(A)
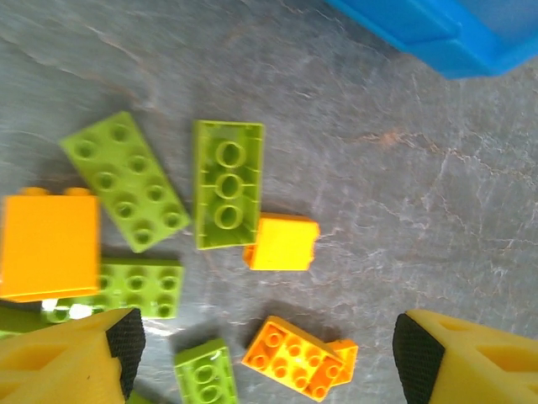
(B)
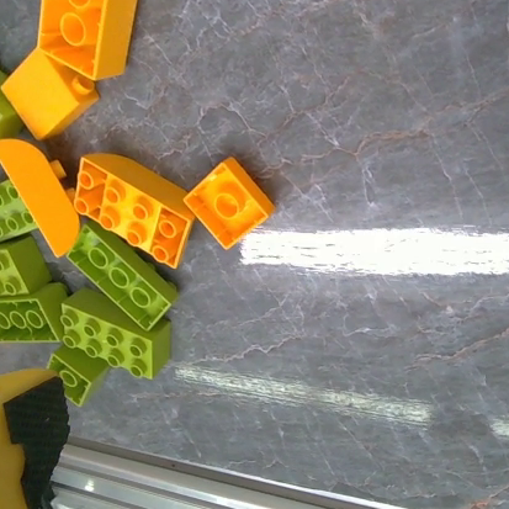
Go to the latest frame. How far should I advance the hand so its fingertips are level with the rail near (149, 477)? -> About 171 millimeters along the axis.
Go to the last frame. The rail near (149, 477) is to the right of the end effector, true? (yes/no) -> No.
